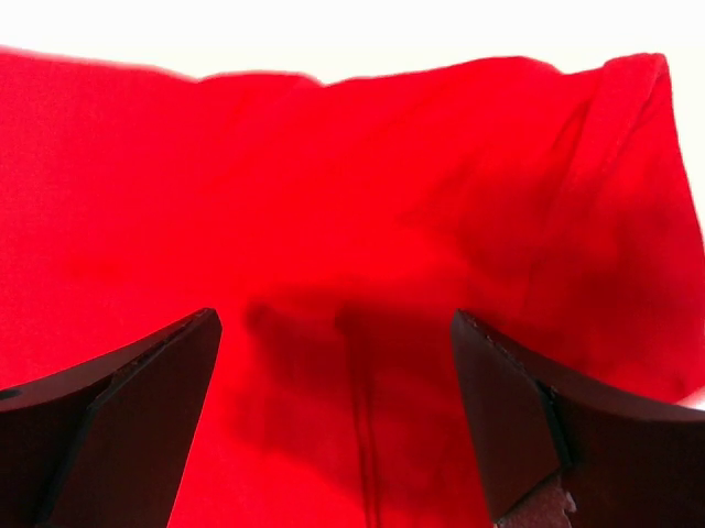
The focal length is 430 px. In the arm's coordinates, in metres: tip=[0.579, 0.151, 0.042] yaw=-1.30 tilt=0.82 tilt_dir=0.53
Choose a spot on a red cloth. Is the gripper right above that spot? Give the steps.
Red cloth: pixel (512, 191)
Going straight down, the gripper lands at: (347, 309)
Error right in the image ≈ 0.058 m
Error up in the image ≈ 0.044 m
Image right, in the arm's axes = (cos(yaw), sin(yaw)) = (cos(-1.30), sin(-1.30)) = (0.267, -0.964)
Image up, in the arm's axes = (-sin(yaw), cos(yaw)) = (0.964, 0.267)
Move = error right · image right + error up · image up = 0.058 · (0.267, -0.964) + 0.044 · (0.964, 0.267) = (0.058, -0.044) m
Goal = tip + move = (0.579, 0.151) + (0.058, -0.044) = (0.637, 0.107) m
Length of the move = √(0.058² + (-0.044)²) = 0.073 m
Lined up (within 0.02 m)? 0.073 ≥ 0.02, so no
